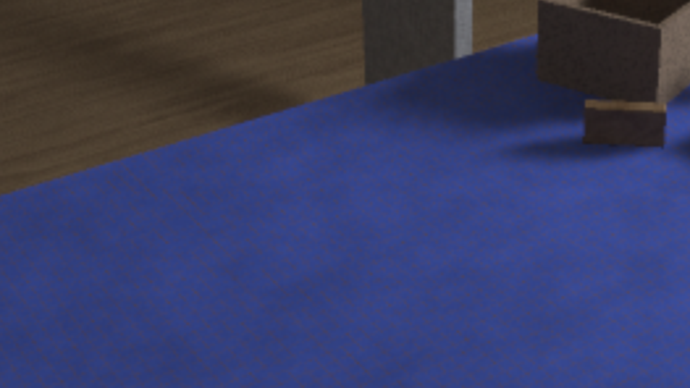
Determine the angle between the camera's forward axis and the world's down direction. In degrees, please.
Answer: 60
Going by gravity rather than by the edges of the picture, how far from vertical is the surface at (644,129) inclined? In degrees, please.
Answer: 0
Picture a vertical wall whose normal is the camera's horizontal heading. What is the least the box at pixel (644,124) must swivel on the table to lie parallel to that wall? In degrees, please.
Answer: 11
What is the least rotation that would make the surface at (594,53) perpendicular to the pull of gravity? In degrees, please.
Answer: 90
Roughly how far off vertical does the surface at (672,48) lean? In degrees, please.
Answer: 0
